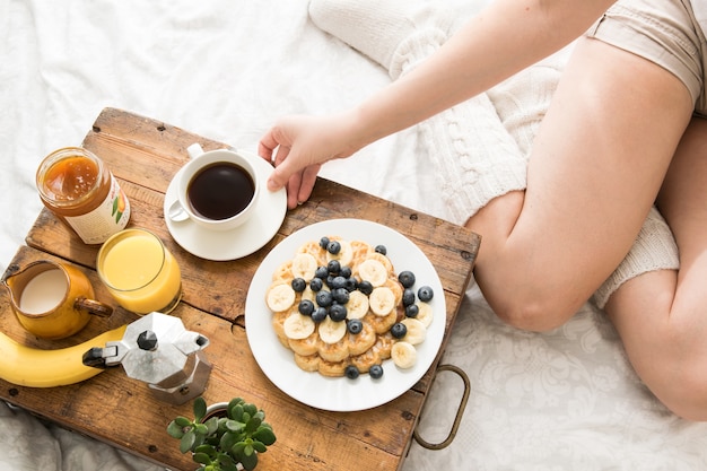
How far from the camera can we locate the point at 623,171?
1198mm

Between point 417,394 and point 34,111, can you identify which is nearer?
point 417,394

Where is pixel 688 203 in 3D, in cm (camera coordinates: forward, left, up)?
(128, -68, 6)

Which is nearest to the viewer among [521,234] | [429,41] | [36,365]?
[36,365]

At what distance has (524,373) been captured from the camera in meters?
1.37

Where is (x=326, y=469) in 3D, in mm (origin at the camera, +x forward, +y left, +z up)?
(1012, 42, -372)

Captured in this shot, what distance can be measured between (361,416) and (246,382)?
0.66 feet

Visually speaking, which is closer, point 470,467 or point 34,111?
point 470,467

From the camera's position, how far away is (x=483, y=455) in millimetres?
1314

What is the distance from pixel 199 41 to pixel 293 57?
0.26 meters

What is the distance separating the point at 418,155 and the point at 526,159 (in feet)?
0.95

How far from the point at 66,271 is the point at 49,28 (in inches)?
38.9

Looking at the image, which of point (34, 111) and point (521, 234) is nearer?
point (521, 234)

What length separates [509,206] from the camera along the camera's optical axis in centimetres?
129

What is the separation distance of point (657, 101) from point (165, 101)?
3.77ft

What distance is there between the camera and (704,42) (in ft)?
3.86

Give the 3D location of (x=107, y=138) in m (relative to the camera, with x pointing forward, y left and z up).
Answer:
(1.27, 0.49, 0.19)

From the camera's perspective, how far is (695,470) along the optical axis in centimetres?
129

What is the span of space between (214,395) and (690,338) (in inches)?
34.3

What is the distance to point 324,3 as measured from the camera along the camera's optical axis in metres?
1.64

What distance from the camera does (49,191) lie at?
1023 millimetres

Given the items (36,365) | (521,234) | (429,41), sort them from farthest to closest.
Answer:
(429,41) > (521,234) > (36,365)

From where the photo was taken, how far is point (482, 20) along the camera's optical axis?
1.13 m
